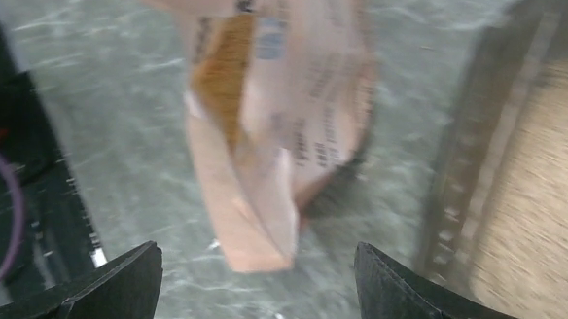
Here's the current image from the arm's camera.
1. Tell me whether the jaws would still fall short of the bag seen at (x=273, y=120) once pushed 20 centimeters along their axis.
No
